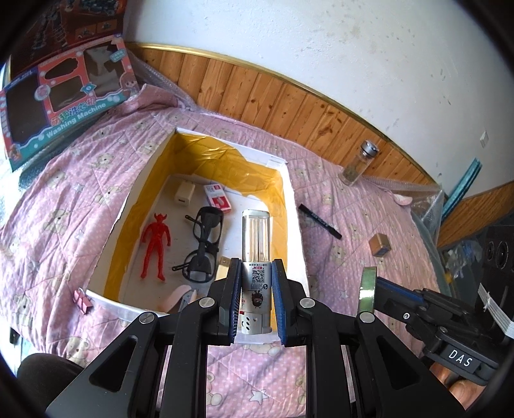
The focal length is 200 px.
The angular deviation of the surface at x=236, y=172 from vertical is 0 degrees.
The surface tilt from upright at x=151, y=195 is 4 degrees.
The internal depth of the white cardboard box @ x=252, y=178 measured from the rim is 5 in.
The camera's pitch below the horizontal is 43 degrees.
